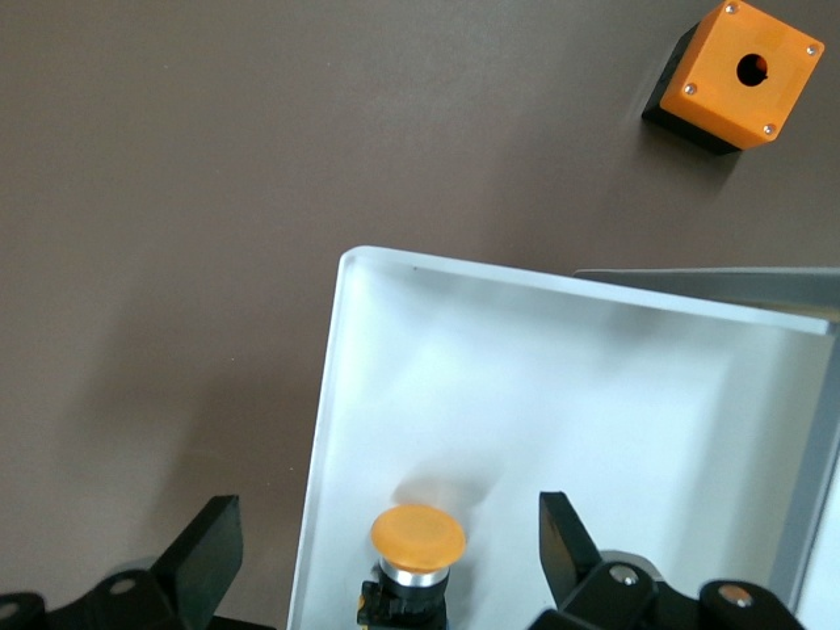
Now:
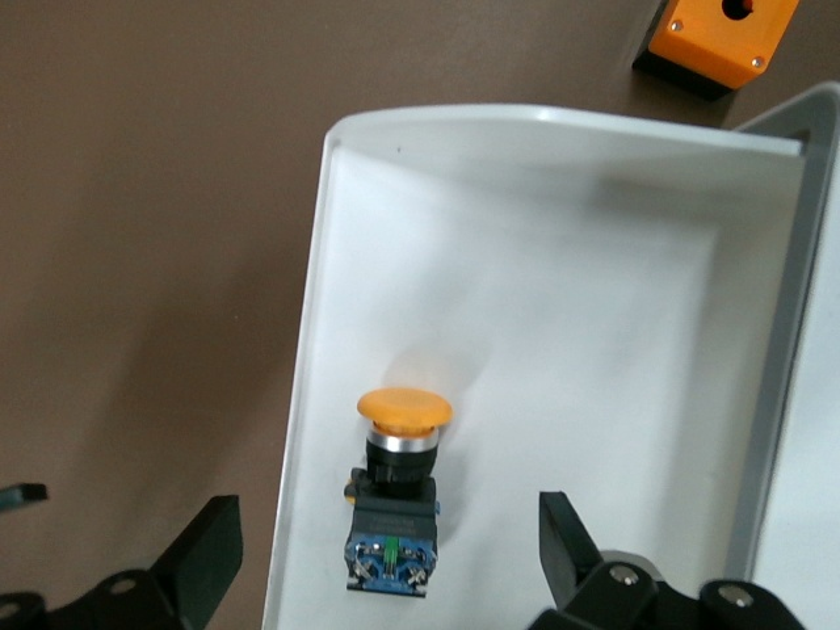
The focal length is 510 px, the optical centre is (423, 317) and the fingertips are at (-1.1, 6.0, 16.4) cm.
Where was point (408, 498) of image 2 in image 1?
[420, 624]
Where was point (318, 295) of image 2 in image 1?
[330, 414]
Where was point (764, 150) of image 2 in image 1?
[792, 329]
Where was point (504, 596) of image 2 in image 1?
out of view
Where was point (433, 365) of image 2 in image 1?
[445, 481]
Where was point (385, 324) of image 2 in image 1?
[397, 442]
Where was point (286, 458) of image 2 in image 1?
[297, 572]
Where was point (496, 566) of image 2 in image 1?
out of view
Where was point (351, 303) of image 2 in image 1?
[363, 421]
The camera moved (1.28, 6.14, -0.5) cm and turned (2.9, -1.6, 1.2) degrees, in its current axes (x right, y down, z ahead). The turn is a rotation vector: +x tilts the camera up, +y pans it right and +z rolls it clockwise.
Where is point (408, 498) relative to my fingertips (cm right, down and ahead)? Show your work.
Same point in image 1: (420, 624)
Lens distortion: small
With the camera's turn undone = (420, 624) rotated by (-2.9, 1.6, -1.2) degrees = (441, 660)
Parallax in y = 660 - 498 = 162 px
Pixels from centre = 660 - 317 = 343 px
Depth = (focal length * move down - pixels from centre * move ahead) / parallax = (510 * 6.14 - 343 * (-0.5)) / 162 = (3131.4 - (-171.5)) / 162 = 3302.9 / 162 = 20.4 cm
Right of the camera = (x - centre x) * depth / focal length = (408 - 423) * 20.4 / 510 = -0.6 cm
Down from the camera = (y - centre y) * depth / focal length = (498 - 317) * 20.4 / 510 = 7.2 cm
Offset = (right, down, depth) - fingertips = (-0.6, 7.2, 20.4) - (-1.1, 6.0, 16.4) = (0.5, 1.2, 4.0) cm
Between the fingers? no
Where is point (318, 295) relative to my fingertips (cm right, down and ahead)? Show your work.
Same point in image 1: (330, 414)
Lens distortion: small
With the camera's turn undone = (330, 414) rotated by (-2.9, 1.6, -1.2) degrees = (346, 442)
Parallax in y = 442 - 295 = 147 px
Pixels from centre = 442 - 317 = 125 px
Depth = (focal length * move down - pixels from centre * move ahead) / parallax = (510 * 6.14 - 125 * (-0.5)) / 147 = (3131.4 - (-62.5)) / 147 = 3193.9 / 147 = 21.7 cm
Right of the camera = (x - centre x) * depth / focal length = (318 - 423) * 21.7 / 510 = -4.5 cm
Down from the camera = (y - centre y) * depth / focal length = (295 - 317) * 21.7 / 510 = -0.9 cm
Offset = (right, down, depth) - fingertips = (-4.5, -0.9, 21.7) - (-1.1, 6.0, 16.4) = (-3.4, -6.9, 5.3) cm
Between the fingers? no
